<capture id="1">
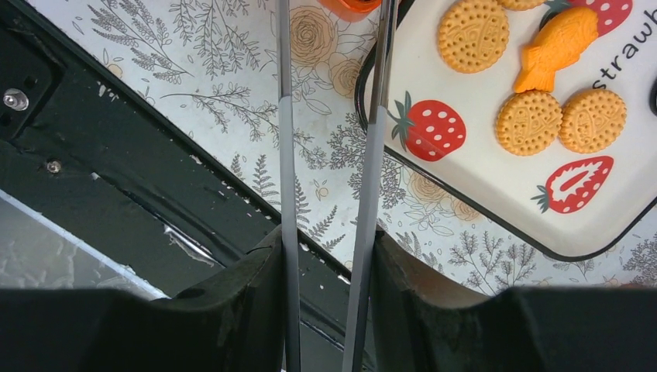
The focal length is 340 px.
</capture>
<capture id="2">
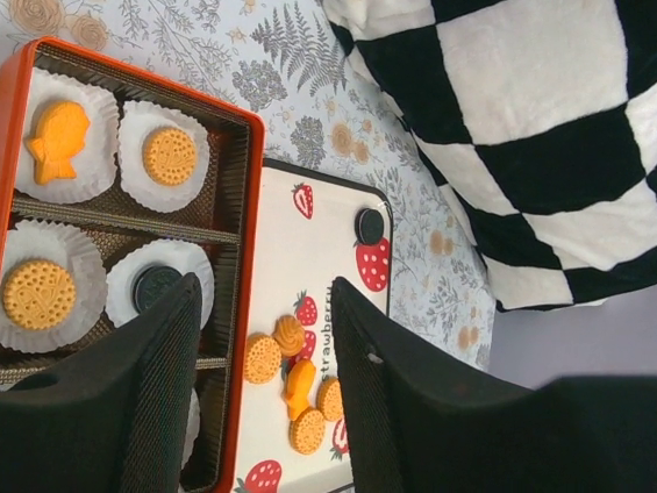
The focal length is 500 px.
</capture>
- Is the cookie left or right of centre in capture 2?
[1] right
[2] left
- [2]
